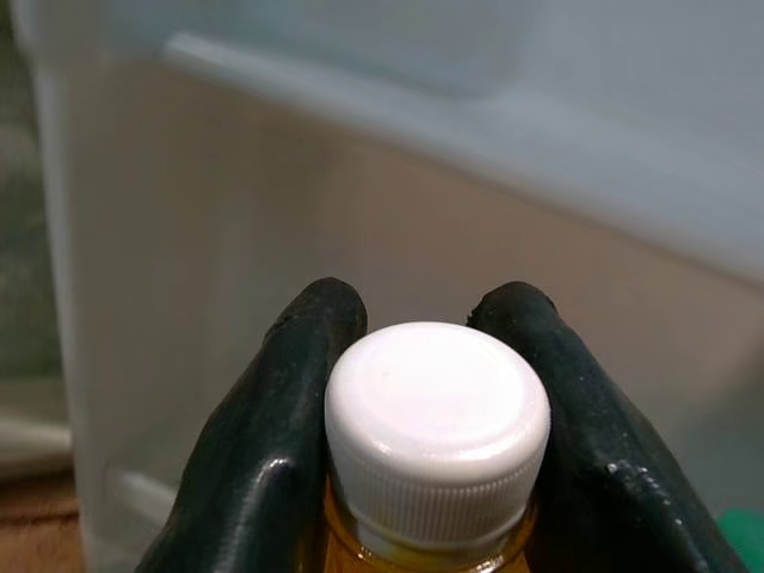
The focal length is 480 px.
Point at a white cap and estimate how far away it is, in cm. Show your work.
Location: (438, 411)
Opposite edges: (329, 438), (547, 434)
Apparent size = sqrt((547 - 329)^2 + (438 - 434)^2) = 218 px
Real size: about 2.7 cm
Depth = focal length * real size / apparent size = 480 * 2.7 / 218 = 5.9 cm
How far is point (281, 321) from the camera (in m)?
0.075
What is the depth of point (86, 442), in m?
0.244
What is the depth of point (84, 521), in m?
0.277
